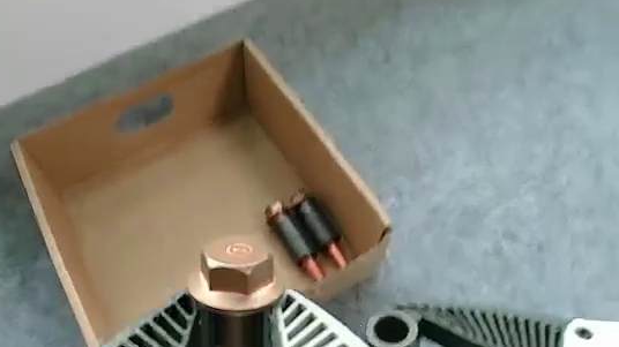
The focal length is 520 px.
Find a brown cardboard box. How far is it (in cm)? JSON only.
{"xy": [169, 166], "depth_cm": 41.1}
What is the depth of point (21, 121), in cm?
45.4
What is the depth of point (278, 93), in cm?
36.6
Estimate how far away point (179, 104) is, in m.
0.400
